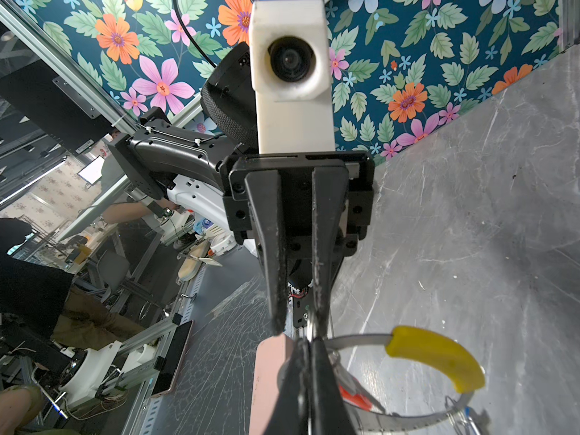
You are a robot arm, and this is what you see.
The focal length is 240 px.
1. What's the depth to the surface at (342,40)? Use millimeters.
560 mm
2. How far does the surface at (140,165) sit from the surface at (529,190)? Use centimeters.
60.3 cm
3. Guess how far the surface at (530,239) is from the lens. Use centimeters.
32.7 cm
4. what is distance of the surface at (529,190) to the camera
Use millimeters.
366 mm
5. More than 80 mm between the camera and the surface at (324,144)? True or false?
true
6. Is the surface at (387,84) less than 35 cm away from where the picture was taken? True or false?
false
